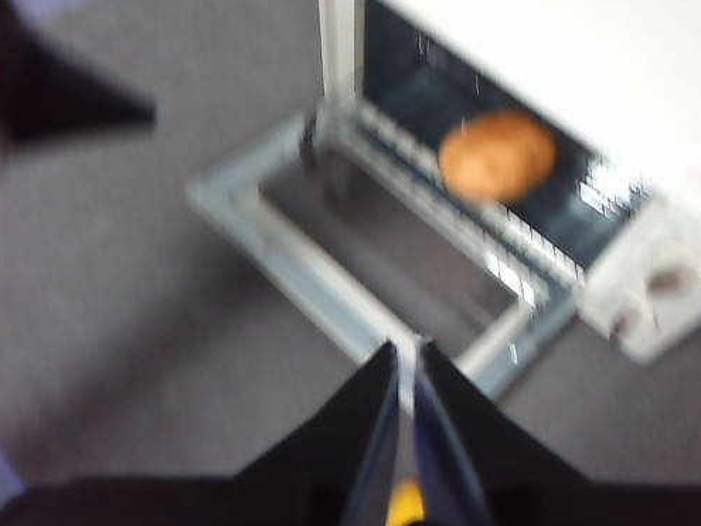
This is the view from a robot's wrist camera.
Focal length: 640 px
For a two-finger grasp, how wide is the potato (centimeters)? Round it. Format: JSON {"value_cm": 9}
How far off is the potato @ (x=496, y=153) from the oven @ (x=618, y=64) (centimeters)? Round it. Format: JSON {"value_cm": 13}
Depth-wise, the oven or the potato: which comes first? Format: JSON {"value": "oven"}
